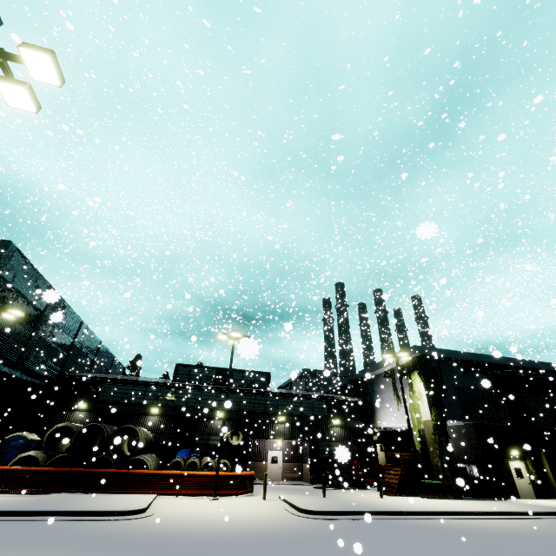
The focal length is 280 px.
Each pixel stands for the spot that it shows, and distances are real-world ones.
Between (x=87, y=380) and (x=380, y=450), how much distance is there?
110ft

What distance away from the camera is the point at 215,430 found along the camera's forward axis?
26.1 m

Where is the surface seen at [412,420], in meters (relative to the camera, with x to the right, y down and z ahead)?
(11.69, 12.45, 24.22)

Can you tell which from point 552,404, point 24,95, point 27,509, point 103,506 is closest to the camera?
point 24,95

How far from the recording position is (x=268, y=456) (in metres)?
27.8

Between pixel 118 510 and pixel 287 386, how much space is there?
5372 cm

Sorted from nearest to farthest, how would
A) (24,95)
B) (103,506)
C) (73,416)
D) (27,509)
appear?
1. (24,95)
2. (27,509)
3. (103,506)
4. (73,416)

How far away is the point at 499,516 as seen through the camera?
49.8 ft

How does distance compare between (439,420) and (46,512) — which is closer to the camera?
(46,512)

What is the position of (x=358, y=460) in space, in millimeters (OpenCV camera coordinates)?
(7760, 17574, 26844)

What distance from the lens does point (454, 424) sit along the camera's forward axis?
79.6 feet

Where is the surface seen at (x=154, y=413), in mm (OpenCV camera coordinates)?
(-11404, 12445, 25609)

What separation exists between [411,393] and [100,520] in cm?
2359

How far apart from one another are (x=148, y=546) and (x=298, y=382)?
50.1 m

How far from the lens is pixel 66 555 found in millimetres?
7656

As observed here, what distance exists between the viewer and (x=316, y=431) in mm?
28203

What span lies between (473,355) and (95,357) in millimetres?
46044

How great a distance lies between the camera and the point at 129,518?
11.6m

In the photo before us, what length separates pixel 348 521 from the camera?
12.9 meters

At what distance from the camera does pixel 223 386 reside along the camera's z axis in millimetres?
31031

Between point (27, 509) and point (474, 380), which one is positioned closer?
point (27, 509)

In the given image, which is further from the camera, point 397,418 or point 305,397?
point 305,397

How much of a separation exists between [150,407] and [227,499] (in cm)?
1293
